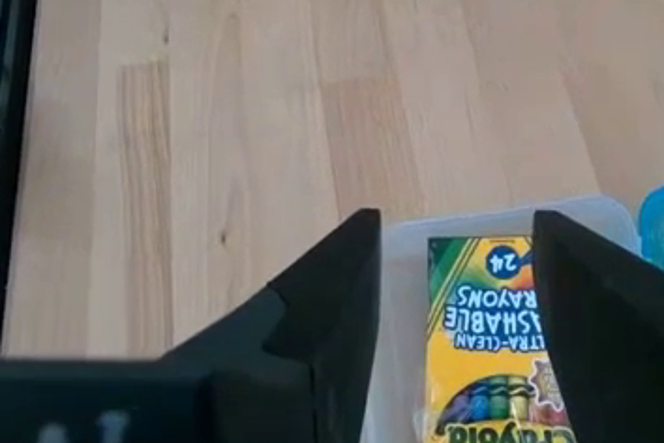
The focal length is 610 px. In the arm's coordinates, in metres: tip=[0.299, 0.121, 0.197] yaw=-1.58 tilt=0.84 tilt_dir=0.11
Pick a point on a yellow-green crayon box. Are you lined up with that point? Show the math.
Yellow-green crayon box: at (499, 353)
Going straight down, the gripper lands at: (472, 370)
Offset right in the picture: about 0.012 m
Offset up in the picture: about 0.007 m
Picture right, in the arm's axes = (cos(yaw), sin(yaw)) = (cos(-1.58), sin(-1.58)) = (-0.009, -1.000)
Picture up, in the arm's axes = (-sin(yaw), cos(yaw)) = (1.000, -0.009)
Move = offset right * picture right + offset up * picture up = 0.012 * (-0.009, -1.000) + 0.007 * (1.000, -0.009) = (0.007, -0.012) m
Goal = tip + move = (0.299, 0.121) + (0.007, -0.012) = (0.306, 0.109) m
Length of the move = sqrt(0.007^2 + (-0.012)^2) = 0.014 m
Lined up (within 0.02 m)? 0.014 < 0.02, so yes
